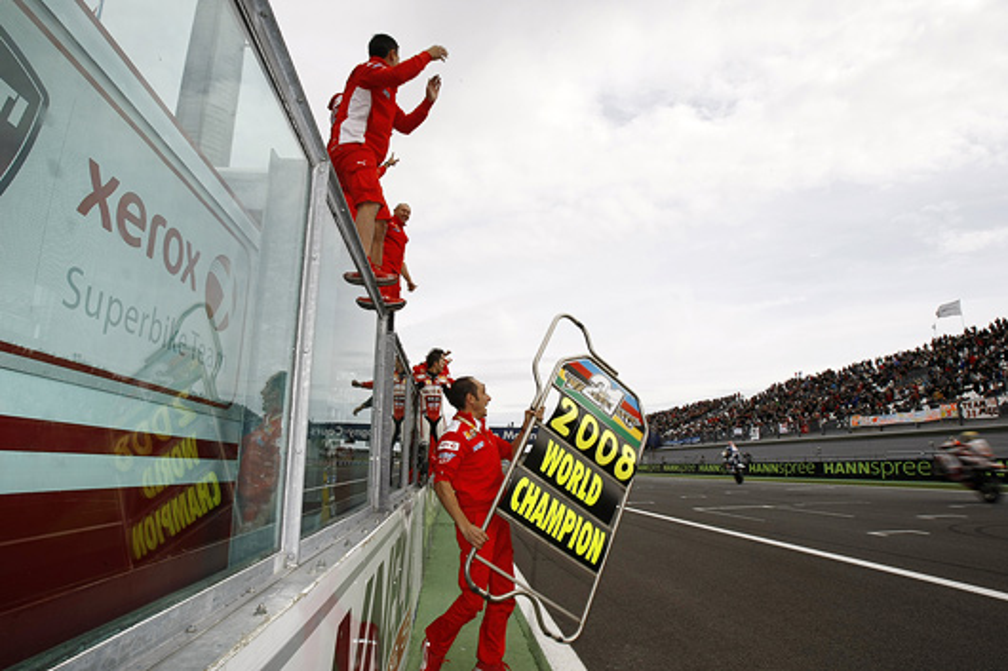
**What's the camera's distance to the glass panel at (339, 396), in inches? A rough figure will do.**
120 inches.

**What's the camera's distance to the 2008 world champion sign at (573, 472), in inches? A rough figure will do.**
125 inches.

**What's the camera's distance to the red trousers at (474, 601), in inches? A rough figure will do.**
158 inches.

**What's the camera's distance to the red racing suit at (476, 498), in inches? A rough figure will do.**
172 inches.

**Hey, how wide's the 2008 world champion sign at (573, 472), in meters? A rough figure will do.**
0.56 meters.

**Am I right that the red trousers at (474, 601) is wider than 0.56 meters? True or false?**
False.

